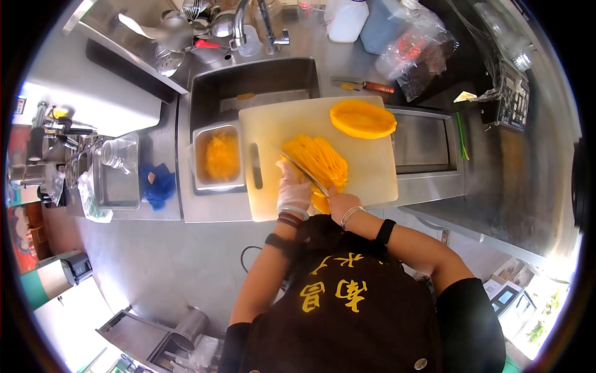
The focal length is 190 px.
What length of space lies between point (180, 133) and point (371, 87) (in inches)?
23.55

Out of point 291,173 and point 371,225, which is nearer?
point 371,225

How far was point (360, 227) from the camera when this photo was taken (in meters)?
0.375

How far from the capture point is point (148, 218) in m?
0.509

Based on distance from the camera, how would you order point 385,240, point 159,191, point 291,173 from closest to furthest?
point 385,240
point 291,173
point 159,191

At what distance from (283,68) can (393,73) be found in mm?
453

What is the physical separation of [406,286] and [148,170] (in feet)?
2.629

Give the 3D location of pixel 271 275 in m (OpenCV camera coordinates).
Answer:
(-0.045, 0.159, 0.314)

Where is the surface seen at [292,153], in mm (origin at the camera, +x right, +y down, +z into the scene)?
(-10, -82, 465)

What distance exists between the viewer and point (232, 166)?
0.517m

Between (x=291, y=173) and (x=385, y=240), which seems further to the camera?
(x=291, y=173)

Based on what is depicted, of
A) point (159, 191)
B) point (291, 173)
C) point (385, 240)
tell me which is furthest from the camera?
point (159, 191)

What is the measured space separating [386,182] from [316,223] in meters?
0.259

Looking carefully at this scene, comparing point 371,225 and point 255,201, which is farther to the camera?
point 255,201

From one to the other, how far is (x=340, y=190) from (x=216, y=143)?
377 millimetres

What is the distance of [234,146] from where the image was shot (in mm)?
524

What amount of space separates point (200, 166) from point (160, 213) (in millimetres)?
228

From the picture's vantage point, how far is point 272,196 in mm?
479

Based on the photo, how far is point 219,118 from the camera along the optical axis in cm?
73.0

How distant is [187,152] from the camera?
1.650 ft

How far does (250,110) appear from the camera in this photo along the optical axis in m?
0.463

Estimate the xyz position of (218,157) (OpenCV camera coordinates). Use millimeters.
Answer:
(-224, -85, 515)

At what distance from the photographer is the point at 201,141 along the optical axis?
20.17 inches
